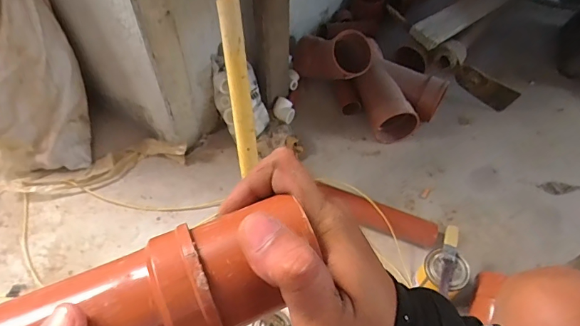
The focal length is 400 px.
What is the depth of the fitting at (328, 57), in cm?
109.6
